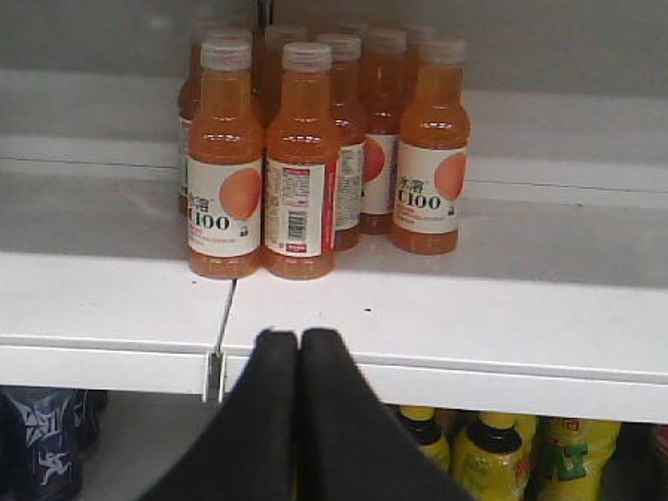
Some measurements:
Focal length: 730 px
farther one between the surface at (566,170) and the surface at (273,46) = surface at (566,170)
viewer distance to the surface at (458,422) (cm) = 68.4
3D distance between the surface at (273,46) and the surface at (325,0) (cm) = 15.7
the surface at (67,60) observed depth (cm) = 78.5
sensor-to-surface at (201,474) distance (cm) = 7.7
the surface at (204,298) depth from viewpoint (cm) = 60.2
